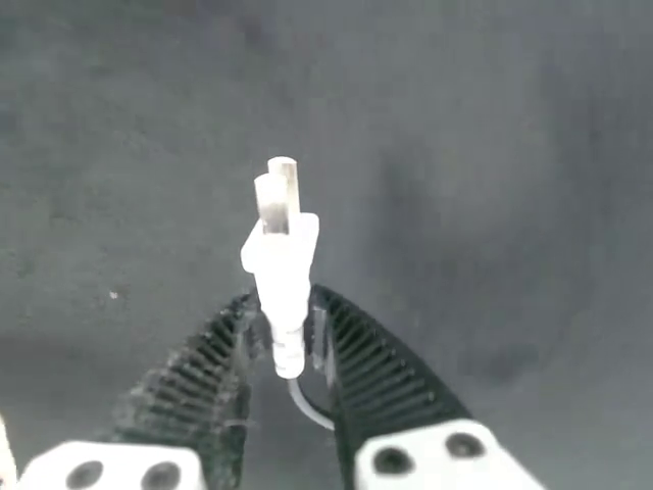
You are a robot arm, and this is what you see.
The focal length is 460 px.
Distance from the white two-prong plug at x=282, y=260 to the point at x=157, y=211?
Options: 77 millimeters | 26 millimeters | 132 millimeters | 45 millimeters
77 millimeters
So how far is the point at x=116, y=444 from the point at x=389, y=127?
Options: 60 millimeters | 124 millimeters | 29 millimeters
124 millimeters
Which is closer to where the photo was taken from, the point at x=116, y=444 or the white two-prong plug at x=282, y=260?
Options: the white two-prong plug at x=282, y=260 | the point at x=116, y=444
the point at x=116, y=444
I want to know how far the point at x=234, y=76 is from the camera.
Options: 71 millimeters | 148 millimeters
148 millimeters
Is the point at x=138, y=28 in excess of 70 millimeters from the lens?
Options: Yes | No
Yes
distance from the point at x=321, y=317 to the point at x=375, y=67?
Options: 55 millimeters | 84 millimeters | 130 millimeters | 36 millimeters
84 millimeters
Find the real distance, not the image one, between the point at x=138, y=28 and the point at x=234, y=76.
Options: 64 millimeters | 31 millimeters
31 millimeters
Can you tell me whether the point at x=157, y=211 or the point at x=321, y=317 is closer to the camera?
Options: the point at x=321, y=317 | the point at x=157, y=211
the point at x=321, y=317
